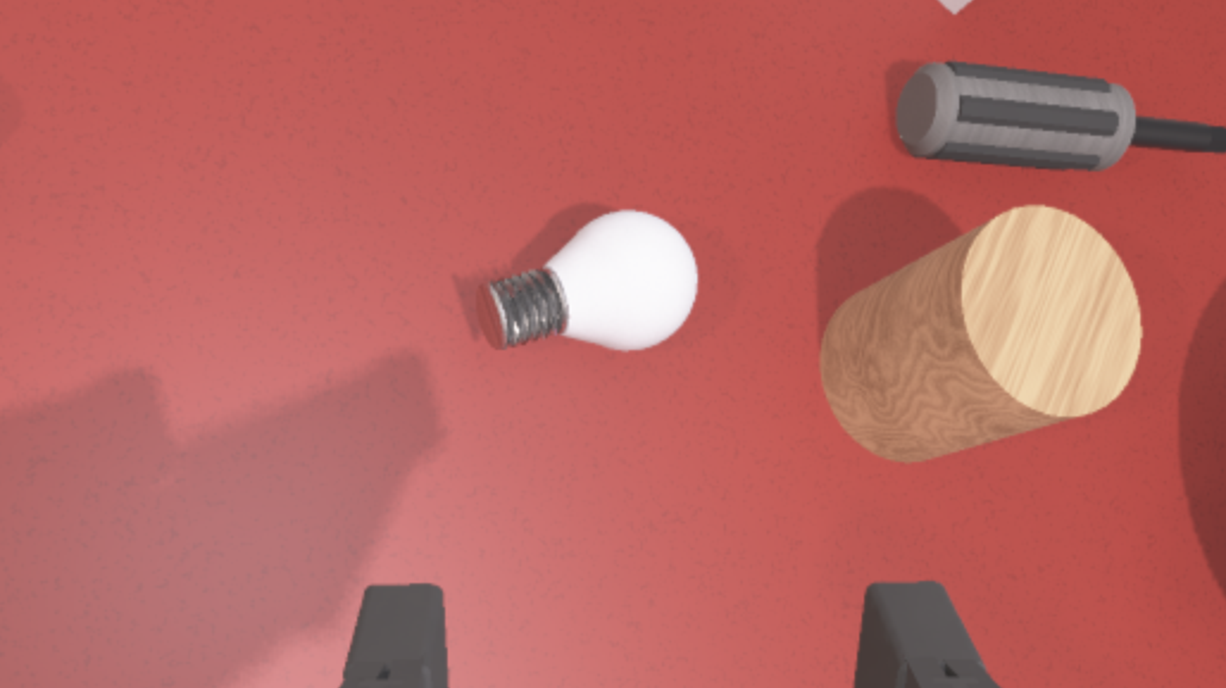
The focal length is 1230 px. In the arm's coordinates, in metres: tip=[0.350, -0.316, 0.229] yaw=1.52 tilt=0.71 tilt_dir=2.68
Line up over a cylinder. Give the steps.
Cylinder: pixel (984, 339)
Going straight down, the gripper lands at: (394, 666)
Error right in the image: about 0.121 m
Error up in the image: about 0.073 m
Image right, in the arm's axes = (cos(yaw), sin(yaw)) = (cos(1.52), sin(1.52)) = (0.051, 0.999)
Image up, in the arm's axes = (-sin(yaw), cos(yaw)) = (-0.999, 0.051)
Move = error right * image right + error up * image up = 0.121 * (0.051, 0.999) + 0.073 * (-0.999, 0.051) = (-0.067, 0.125) m
Target = tip + move = (0.350, -0.316) + (-0.067, 0.125) = (0.283, -0.191) m
Length of the move = sqrt((-0.067)^2 + 0.125^2) = 0.142 m
Already lined up (within 0.02 m)? 0.142 >= 0.02, so no
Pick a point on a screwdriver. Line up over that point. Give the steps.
Screwdriver: pixel (1034, 120)
Going straight down, the gripper lands at: (394, 666)
Error right in the image: about 0.171 m
Error up in the image: about 0.150 m
Image right, in the arm's axes = (cos(yaw), sin(yaw)) = (cos(1.52), sin(1.52)) = (0.051, 0.999)
Image up, in the arm's axes = (-sin(yaw), cos(yaw)) = (-0.999, 0.051)
Move = error right * image right + error up * image up = 0.171 * (0.051, 0.999) + 0.150 * (-0.999, 0.051) = (-0.141, 0.178) m
Target = tip + move = (0.350, -0.316) + (-0.141, 0.178) = (0.209, -0.138) m
Length of the move = sqrt((-0.141)^2 + 0.178^2) = 0.227 m
Already lined up (within 0.02 m)? 0.227 >= 0.02, so no
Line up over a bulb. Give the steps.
Bulb: pixel (598, 289)
Going straight down, the gripper lands at: (394, 666)
Error right in the image: about 0.041 m
Error up in the image: about 0.086 m
Image right, in the arm's axes = (cos(yaw), sin(yaw)) = (cos(1.52), sin(1.52)) = (0.051, 0.999)
Image up, in the arm's axes = (-sin(yaw), cos(yaw)) = (-0.999, 0.051)
Move = error right * image right + error up * image up = 0.041 * (0.051, 0.999) + 0.086 * (-0.999, 0.051) = (-0.084, 0.045) m
Target = tip + move = (0.350, -0.316) + (-0.084, 0.045) = (0.266, -0.271) m
Length of the move = sqrt((-0.084)^2 + 0.045^2) = 0.095 m
Already lined up (within 0.02 m)? 0.095 >= 0.02, so no
